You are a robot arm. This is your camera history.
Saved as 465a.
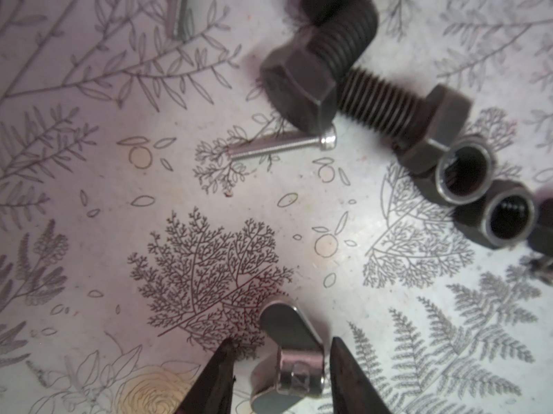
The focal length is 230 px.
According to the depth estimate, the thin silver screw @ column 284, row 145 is 77 mm from the camera.
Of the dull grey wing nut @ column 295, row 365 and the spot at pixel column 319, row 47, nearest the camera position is the spot at pixel column 319, row 47.
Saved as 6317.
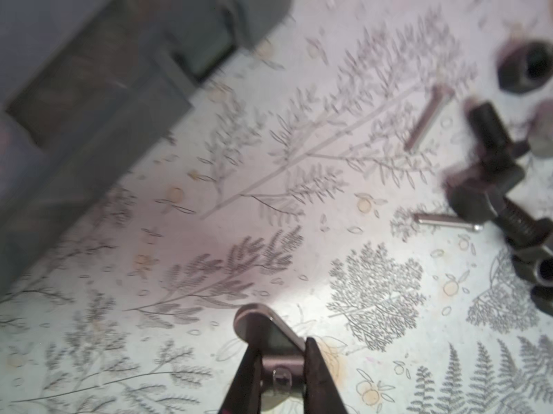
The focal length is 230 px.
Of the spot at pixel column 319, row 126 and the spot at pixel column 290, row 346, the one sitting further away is the spot at pixel column 319, row 126.
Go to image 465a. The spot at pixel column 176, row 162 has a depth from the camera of 79 mm.
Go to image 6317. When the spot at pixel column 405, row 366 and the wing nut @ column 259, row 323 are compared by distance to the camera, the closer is the wing nut @ column 259, row 323.
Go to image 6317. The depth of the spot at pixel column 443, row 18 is 117 mm.
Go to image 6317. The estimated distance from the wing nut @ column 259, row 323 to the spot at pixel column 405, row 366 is 110 mm.
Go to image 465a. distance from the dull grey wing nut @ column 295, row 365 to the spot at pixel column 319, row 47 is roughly 97 mm
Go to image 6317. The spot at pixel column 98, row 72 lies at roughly 123 mm from the camera.
